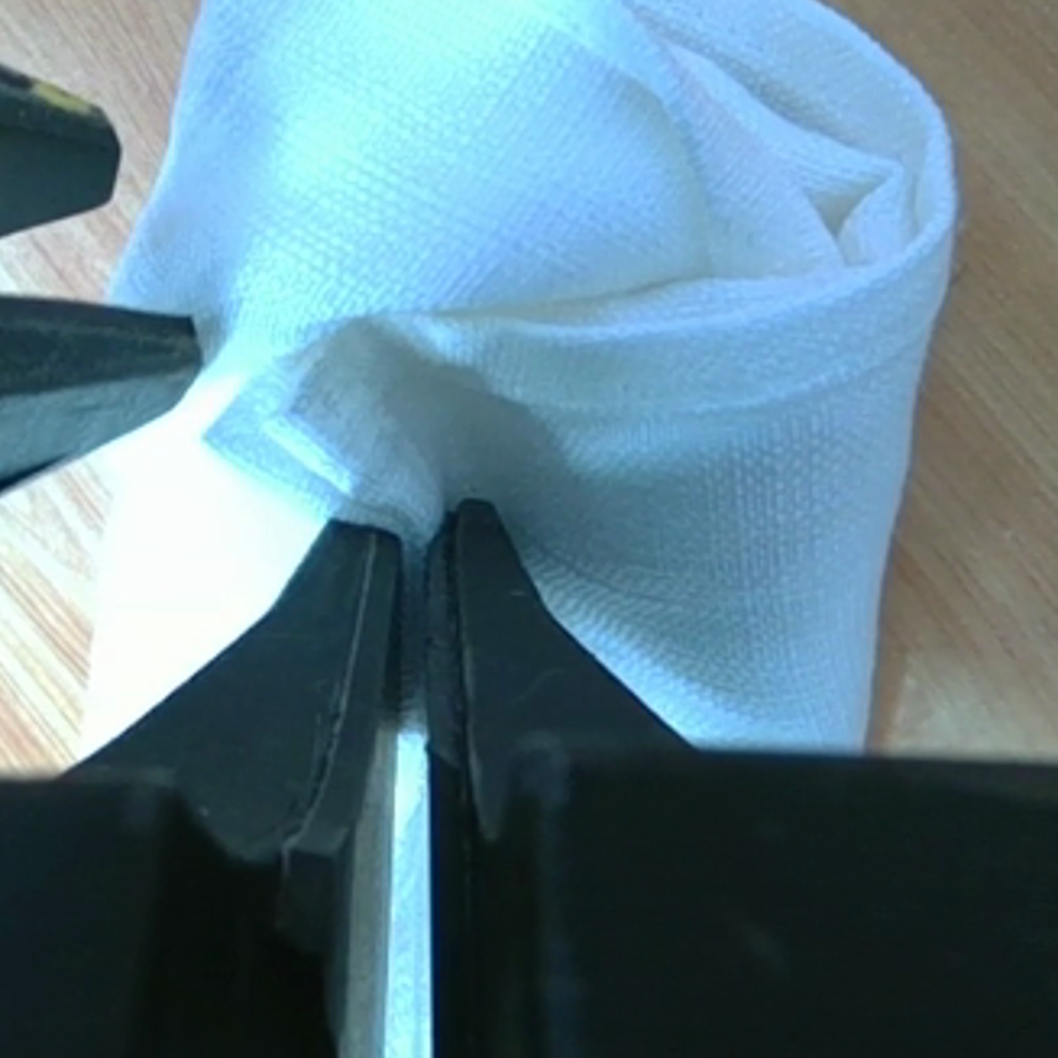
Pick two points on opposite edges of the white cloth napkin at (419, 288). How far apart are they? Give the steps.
Actual size: about 7.1 cm
Opposite edges: (133, 237), (916, 379)
Size in pixels = sqrt((916 - 133)^2 + (379 - 237)^2) = 796 px
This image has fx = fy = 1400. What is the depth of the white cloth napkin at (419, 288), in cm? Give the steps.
Distance = focal length * actual size / size in pixels = 1400 * 7.1 / 796 = 12.5 cm
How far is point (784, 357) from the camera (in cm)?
11.2
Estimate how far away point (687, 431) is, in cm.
11.6
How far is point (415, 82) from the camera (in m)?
0.119
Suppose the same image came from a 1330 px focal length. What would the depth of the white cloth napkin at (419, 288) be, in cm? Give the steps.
Distance = focal length * actual size / size in pixels = 1330 * 7.1 / 796 = 11.9 cm
